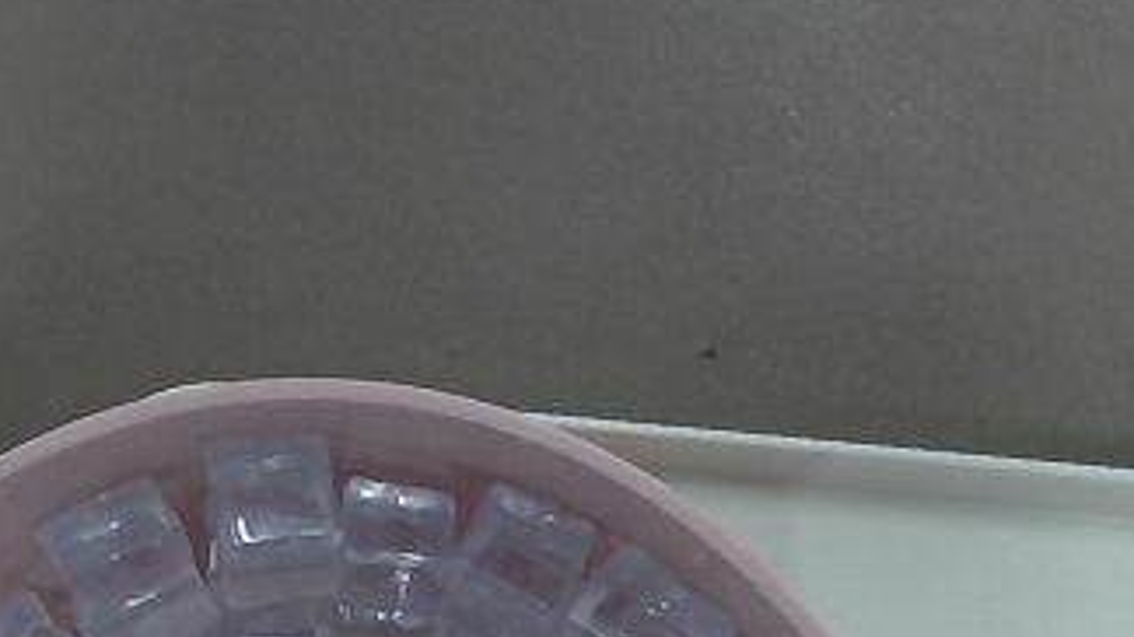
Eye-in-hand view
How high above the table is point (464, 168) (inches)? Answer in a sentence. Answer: Point (464, 168) is 0 inches above the table.
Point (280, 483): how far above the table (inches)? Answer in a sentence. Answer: Measured up from the table, point (280, 483) is at 3 inches.
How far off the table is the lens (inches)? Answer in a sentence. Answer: The camera is 14 inches above the table.
